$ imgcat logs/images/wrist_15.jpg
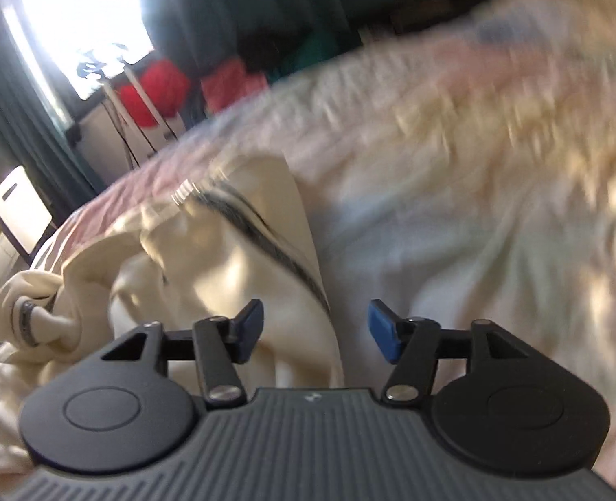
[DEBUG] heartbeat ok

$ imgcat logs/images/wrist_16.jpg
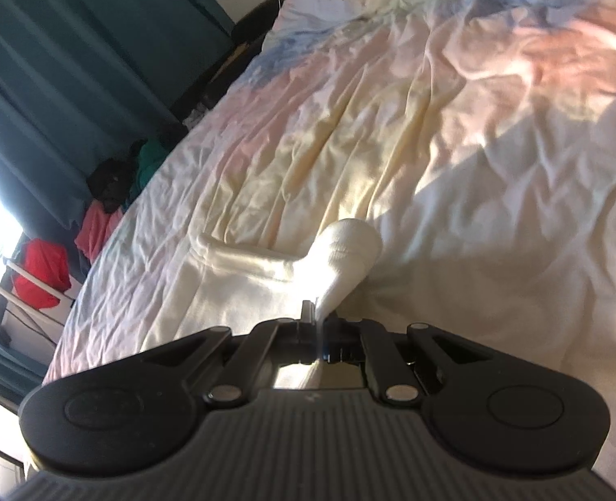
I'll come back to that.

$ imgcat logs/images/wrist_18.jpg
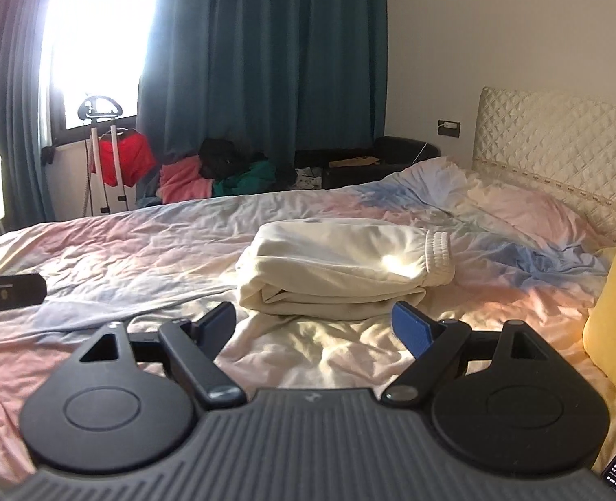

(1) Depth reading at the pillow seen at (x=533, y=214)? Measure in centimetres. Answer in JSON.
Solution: {"result_cm": 61.9}
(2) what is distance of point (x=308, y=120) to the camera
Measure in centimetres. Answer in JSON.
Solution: {"result_cm": 162.7}
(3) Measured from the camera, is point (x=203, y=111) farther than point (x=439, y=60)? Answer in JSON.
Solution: {"result": true}
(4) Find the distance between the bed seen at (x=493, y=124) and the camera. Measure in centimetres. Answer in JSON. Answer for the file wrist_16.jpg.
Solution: {"result_cm": 18.6}
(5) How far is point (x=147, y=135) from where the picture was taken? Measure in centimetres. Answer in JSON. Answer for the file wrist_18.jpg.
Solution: {"result_cm": 143.0}
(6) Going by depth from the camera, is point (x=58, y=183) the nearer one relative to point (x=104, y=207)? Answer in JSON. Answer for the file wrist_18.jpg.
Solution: {"result": false}
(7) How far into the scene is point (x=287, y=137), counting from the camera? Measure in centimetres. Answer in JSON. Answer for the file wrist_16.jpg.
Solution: {"result_cm": 34.2}
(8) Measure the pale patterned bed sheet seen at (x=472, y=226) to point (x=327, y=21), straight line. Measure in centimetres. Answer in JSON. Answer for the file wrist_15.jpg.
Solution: {"result_cm": 138.0}
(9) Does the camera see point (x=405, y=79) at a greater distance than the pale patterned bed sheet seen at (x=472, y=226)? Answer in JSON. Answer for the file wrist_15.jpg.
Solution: {"result": true}
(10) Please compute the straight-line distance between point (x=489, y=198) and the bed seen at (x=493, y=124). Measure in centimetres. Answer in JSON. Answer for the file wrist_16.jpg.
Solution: {"result_cm": 7.2}
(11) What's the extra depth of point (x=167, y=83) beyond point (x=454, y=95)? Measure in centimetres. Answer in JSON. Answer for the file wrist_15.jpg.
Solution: {"result_cm": 65.8}
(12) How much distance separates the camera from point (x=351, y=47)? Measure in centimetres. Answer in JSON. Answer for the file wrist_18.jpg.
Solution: {"result_cm": 148.3}
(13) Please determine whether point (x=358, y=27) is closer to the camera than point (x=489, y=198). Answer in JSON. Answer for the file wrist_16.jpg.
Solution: {"result": false}
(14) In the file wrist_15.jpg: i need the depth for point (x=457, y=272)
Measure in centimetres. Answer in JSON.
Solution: {"result_cm": 20.4}
